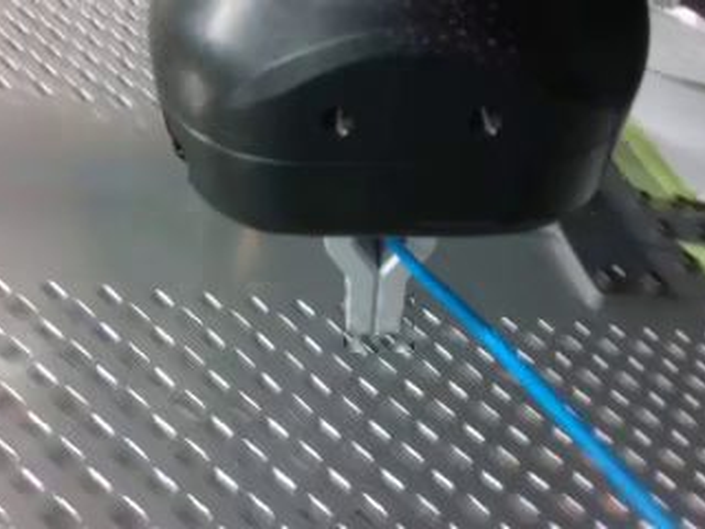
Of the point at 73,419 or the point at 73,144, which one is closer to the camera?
the point at 73,419

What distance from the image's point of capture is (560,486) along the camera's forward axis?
260mm

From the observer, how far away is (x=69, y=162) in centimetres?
31.3

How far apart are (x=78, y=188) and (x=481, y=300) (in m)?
0.196

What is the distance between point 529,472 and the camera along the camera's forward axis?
261 millimetres

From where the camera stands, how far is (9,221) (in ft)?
0.907

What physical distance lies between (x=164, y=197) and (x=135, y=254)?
0.042 meters

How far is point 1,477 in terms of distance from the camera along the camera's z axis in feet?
0.661

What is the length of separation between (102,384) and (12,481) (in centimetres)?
4.4

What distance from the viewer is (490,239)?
36.5 cm

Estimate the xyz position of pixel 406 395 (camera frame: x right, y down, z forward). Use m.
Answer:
(0.022, 0.053, 0.270)

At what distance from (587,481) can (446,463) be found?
59 mm

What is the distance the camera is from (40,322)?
245mm

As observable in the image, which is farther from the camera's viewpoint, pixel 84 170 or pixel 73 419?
pixel 84 170

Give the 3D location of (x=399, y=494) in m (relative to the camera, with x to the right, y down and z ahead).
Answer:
(0.017, 0.082, 0.237)

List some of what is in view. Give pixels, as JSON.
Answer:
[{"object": "thin blue cable", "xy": [534, 389]}]

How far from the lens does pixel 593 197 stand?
1.382 feet

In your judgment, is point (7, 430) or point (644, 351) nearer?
point (7, 430)
